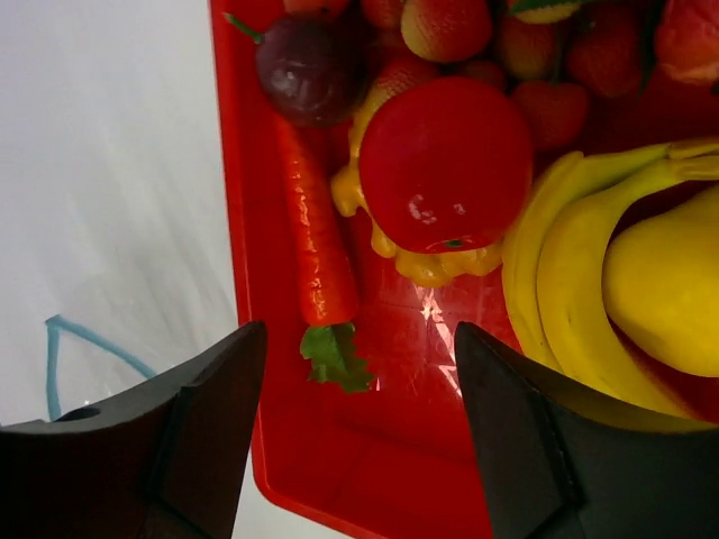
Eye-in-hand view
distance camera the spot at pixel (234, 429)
Somewhere near 4 in.
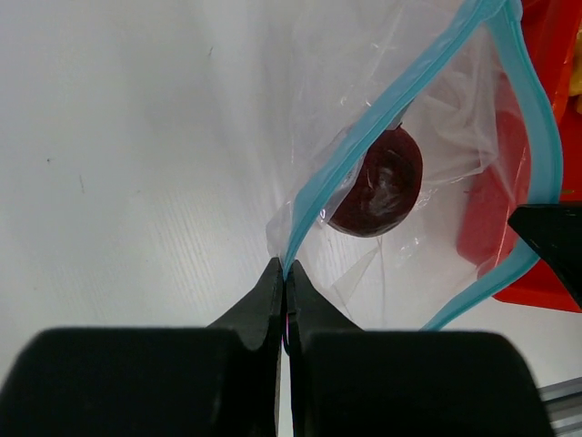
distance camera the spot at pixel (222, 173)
Somewhere near 12 in.
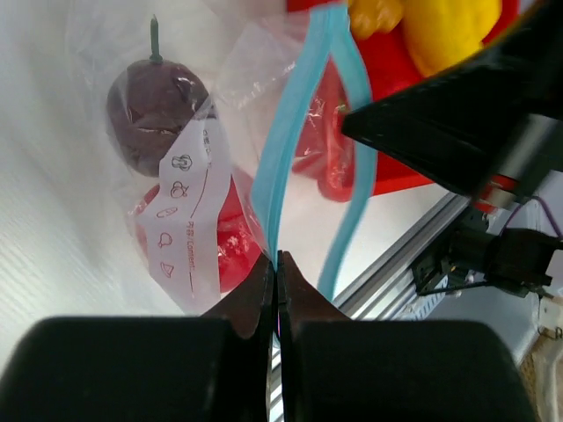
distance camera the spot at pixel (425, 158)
Somewhere near 7 in.
